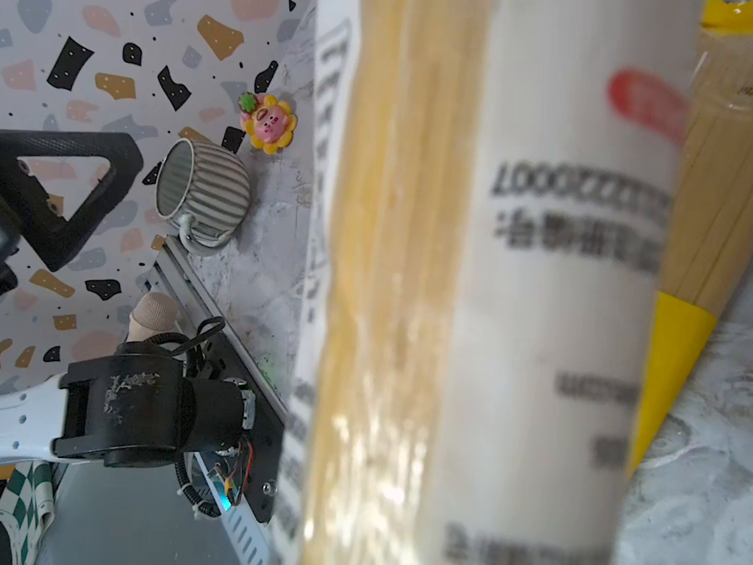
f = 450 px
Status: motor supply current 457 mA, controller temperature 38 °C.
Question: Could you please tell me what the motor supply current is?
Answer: The motor supply current is 457 mA.

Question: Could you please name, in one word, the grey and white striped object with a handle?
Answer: Mug

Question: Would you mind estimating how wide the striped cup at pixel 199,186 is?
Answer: 4.2 inches

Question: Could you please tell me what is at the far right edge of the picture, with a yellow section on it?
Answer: A package of dried noodles

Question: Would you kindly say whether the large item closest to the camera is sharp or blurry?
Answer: It is blurry

